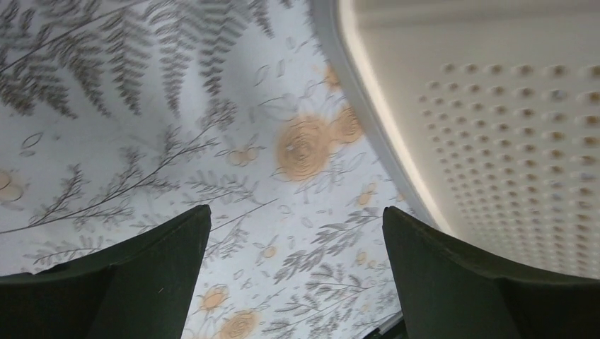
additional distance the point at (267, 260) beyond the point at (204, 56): 6.6 centimeters
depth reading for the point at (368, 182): 24.9 centimeters
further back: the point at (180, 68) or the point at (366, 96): the point at (366, 96)
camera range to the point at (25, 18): 11.6 centimeters
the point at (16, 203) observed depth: 13.3 centimeters
